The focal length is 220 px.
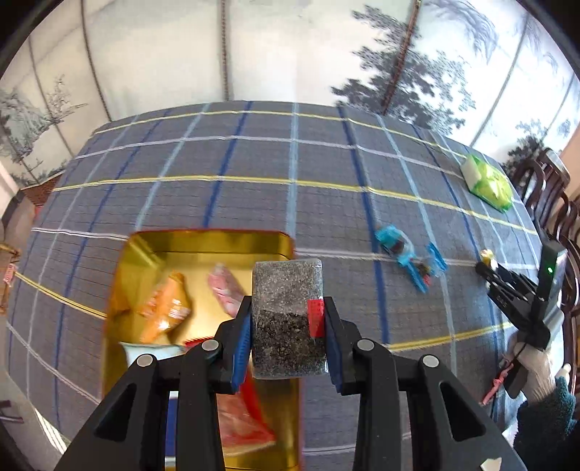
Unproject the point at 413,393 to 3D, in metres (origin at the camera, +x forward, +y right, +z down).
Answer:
(0.057, 0.044, 0.052)

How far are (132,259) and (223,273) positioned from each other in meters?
0.11

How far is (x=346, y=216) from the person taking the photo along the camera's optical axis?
28.3 centimetres

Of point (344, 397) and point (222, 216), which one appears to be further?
point (222, 216)

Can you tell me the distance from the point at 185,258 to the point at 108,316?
0.11 metres

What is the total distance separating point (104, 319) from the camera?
0.618 ft

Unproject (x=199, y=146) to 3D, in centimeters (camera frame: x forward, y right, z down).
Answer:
(34.0, -15.5, -17.5)

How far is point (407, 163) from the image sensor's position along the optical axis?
14.23 inches

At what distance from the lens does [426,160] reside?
380 millimetres

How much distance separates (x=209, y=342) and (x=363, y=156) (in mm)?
377

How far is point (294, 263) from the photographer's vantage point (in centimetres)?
11.0

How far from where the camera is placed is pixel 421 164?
1.206 ft

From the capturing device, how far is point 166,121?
39.1 centimetres

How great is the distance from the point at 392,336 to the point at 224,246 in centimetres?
20.5

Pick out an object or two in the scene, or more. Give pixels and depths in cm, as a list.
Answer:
- grey checked tablecloth (254, 163): 32.2 cm
- red toffee tin (203, 243): 22.0 cm
- pink packet (227, 290): 19.0 cm
- red packet (243, 424): 13.2 cm
- orange packet (165, 312): 17.3 cm

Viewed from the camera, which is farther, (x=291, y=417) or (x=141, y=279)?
(x=141, y=279)

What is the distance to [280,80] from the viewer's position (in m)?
0.52

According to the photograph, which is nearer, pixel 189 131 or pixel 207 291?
pixel 207 291
